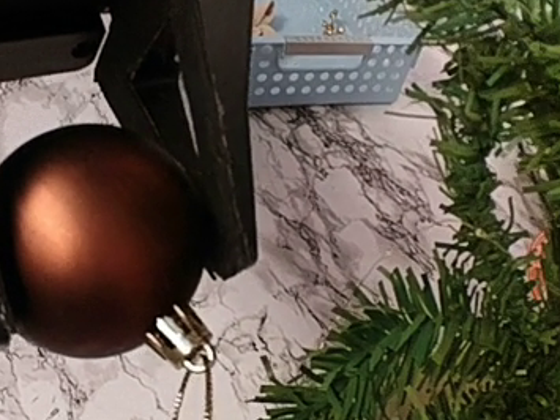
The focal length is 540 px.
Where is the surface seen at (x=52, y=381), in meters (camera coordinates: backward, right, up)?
(-0.299, -0.136, -0.105)

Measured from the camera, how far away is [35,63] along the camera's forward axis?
0.446ft

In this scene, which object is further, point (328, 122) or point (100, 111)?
point (328, 122)

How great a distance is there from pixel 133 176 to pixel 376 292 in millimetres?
314

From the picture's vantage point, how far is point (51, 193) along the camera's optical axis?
8.4cm

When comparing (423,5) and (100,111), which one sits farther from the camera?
(100,111)

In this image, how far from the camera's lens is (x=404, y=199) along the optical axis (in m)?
0.45

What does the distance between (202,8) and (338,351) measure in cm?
9.3

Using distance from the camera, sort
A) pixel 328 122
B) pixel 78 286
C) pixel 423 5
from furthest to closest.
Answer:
pixel 328 122, pixel 423 5, pixel 78 286

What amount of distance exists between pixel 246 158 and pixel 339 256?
303 millimetres

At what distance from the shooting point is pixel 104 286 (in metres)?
0.09

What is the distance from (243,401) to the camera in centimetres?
31.5

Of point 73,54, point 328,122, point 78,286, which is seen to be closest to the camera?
point 78,286

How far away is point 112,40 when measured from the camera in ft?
0.45

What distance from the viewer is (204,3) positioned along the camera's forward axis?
101 millimetres

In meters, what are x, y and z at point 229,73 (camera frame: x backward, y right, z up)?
(-0.103, -0.009, 0.026)

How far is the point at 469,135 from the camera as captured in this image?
0.14 metres

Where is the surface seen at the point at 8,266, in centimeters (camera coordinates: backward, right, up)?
(-8.2, -4.5, -0.9)

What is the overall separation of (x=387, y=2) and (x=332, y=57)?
0.35 m

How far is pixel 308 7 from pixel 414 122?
0.729 feet

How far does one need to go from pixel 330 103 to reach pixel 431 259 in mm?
184

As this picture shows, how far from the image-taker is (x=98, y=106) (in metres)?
0.47

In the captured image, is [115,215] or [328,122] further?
[328,122]
